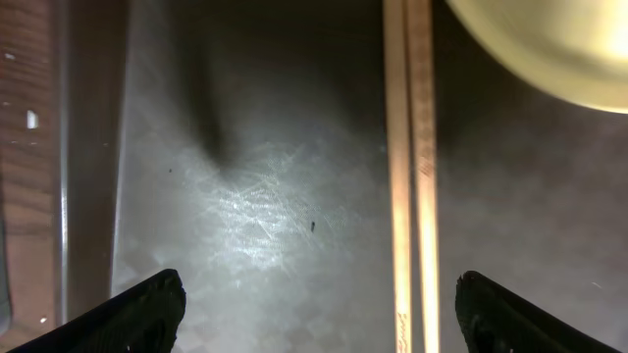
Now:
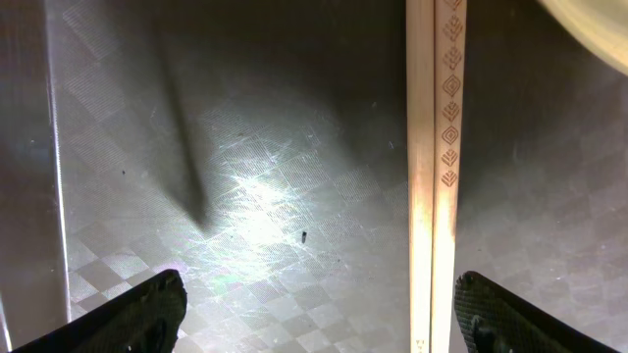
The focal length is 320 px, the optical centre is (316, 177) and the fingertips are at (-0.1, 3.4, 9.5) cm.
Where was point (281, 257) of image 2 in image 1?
[294, 244]
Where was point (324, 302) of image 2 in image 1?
[329, 288]
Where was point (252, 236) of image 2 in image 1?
[270, 225]
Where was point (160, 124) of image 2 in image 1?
[201, 131]
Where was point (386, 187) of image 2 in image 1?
[380, 183]
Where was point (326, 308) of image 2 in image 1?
[330, 294]
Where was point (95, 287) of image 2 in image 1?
[135, 271]
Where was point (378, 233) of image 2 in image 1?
[374, 224]
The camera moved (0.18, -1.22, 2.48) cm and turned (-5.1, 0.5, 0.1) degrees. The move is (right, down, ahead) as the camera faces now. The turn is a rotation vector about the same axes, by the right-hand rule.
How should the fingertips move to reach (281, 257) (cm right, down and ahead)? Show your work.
Same point in image 1: (294, 244)
Lens distortion: small
Without the rotation = (294, 244) rotated by (5.1, -0.5, -0.1) degrees = (292, 215)
Shift in y = 215 - 257 = -42 px
Pixels from centre = 215 - 177 = 38 px
Depth = (focal length * move down - pixels from centre * move ahead) / shift = (320 * (-1.22) - 38 * 2.48) / (-42) = (-390.4 - 94.24) / (-42) = -484.64 / (-42) = 11.5 cm
Right of the camera = (x - centre x) * depth / focal length = (281 - 316) * 11.5 / 320 = -1.3 cm
Down from the camera = (y - centre y) * depth / focal length = (257 - 177) * 11.5 / 320 = 2.9 cm
Offset = (right, down, depth) - fingertips = (-1.3, 2.9, 11.5) - (-0.1, 3.4, 9.5) = (-1.2, -0.5, 2.0) cm
Between the fingers? no
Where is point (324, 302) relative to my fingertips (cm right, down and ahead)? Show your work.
Same point in image 1: (329, 288)
Lens distortion: small
Without the rotation = (329, 288) rotated by (5.1, -0.5, -0.1) degrees = (326, 257)
Shift in y = 257 - 302 = -45 px
Pixels from centre = 257 - 177 = 80 px
Depth = (focal length * move down - pixels from centre * move ahead) / shift = (320 * (-1.22) - 80 * 2.48) / (-45) = (-390.4 - 198.4) / (-45) = -588.8 / (-45) = 13.1 cm
Right of the camera = (x - centre x) * depth / focal length = (324 - 316) * 13.1 / 320 = 0.3 cm
Down from the camera = (y - centre y) * depth / focal length = (302 - 177) * 13.1 / 320 = 5.1 cm
Offset = (right, down, depth) - fingertips = (0.3, 5.1, 13.1) - (-0.1, 3.4, 9.5) = (0.4, 1.7, 3.6) cm
Between the fingers? no
